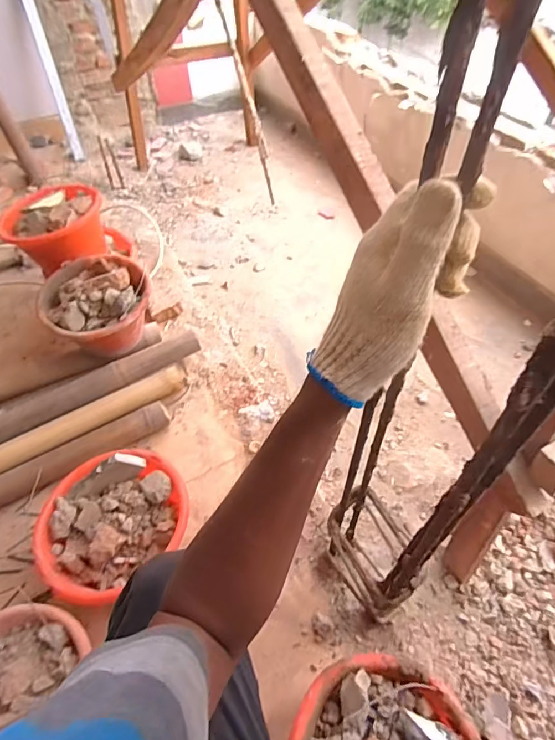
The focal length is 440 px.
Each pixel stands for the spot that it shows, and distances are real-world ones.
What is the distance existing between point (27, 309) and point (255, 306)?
2.122 ft

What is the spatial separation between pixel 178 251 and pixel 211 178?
0.472m

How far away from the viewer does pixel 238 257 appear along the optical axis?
4.783 ft

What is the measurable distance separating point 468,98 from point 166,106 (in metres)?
1.334

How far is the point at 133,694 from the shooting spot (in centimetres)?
26.6

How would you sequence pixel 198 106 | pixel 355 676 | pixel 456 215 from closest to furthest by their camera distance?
pixel 456 215, pixel 355 676, pixel 198 106

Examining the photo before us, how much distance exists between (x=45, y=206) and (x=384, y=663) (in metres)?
1.089

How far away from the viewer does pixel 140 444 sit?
0.989 meters

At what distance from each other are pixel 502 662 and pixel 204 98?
2.244 m

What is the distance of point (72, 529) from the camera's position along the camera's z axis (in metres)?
0.742

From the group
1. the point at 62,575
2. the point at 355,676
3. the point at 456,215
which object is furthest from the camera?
the point at 62,575

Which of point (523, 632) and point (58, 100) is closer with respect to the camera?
point (523, 632)

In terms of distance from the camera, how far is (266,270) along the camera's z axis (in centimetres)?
142.6

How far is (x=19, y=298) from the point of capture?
1.238 metres

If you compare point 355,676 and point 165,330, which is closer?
point 355,676

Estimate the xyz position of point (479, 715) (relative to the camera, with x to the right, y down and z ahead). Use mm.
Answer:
(306, 513, 713)

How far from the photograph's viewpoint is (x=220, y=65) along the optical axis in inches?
74.27

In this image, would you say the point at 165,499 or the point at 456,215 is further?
the point at 165,499

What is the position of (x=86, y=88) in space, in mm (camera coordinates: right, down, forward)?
(-780, -1161, 1688)

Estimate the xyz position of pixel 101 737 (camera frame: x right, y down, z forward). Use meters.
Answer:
(-0.083, 0.170, 0.227)

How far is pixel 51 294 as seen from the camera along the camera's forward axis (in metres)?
0.960

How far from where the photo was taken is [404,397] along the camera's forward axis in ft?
3.800

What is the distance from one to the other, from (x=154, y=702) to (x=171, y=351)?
2.756ft
